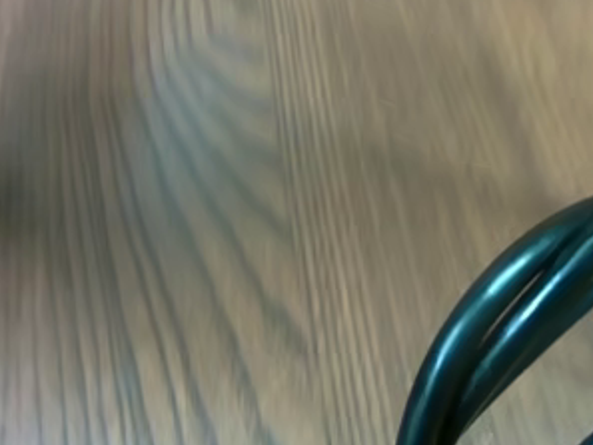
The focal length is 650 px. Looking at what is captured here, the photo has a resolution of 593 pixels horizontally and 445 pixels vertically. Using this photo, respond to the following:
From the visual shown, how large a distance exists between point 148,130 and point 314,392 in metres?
0.140

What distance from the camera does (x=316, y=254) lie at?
22.5 cm

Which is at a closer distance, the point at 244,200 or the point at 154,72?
the point at 244,200

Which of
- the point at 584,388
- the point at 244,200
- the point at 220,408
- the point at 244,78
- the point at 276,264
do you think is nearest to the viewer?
the point at 584,388

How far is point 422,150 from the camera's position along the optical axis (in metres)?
0.236

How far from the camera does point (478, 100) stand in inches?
9.53

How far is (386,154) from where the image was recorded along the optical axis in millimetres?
240

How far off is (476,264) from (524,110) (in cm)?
6.8

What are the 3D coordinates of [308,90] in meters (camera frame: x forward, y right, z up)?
(0.271, 0.006, 0.053)

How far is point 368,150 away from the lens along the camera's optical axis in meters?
0.244

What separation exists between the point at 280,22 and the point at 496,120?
0.378 feet

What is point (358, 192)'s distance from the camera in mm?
234

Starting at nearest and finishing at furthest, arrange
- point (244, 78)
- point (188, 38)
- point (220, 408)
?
point (220, 408) → point (244, 78) → point (188, 38)

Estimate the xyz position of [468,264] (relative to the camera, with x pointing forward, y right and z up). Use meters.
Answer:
(0.204, 0.056, -0.013)

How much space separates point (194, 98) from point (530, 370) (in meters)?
0.180

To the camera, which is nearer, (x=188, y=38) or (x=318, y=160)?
(x=318, y=160)

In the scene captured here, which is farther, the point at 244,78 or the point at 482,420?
the point at 244,78

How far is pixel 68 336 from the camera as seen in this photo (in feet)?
0.777

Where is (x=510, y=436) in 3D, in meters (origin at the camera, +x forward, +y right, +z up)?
(0.171, 0.059, -0.060)

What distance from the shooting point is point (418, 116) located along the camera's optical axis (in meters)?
0.246

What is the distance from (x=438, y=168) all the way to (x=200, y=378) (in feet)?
0.352

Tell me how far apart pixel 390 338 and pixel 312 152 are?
85mm

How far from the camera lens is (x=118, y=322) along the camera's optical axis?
234 mm
